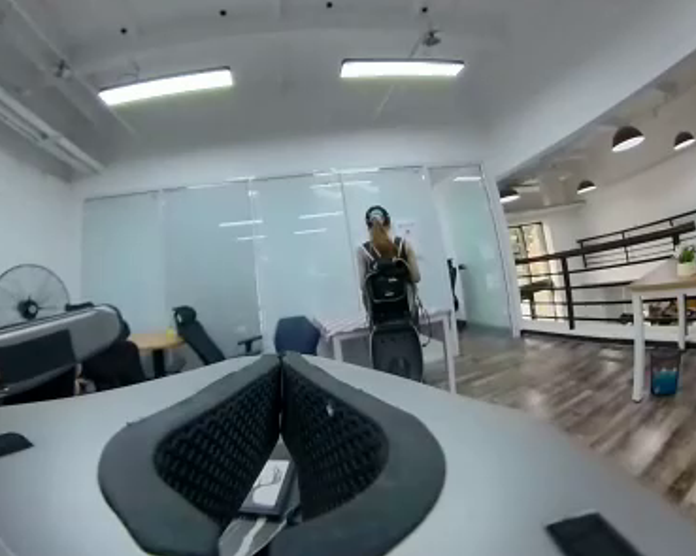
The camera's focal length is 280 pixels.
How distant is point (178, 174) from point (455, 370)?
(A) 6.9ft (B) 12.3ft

(B) 12.3ft

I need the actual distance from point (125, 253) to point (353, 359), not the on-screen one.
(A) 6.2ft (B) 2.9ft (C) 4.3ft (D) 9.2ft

(D) 9.2ft

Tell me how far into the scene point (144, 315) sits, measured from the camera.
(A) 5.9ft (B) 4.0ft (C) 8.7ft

(C) 8.7ft

